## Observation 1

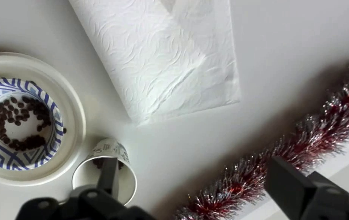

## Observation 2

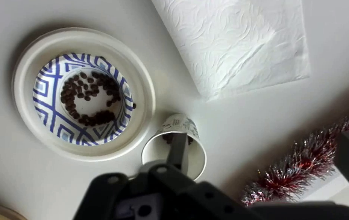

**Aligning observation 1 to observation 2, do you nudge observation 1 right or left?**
Right.

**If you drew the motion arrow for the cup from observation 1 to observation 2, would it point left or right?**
Right.

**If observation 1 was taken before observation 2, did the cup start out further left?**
Yes.

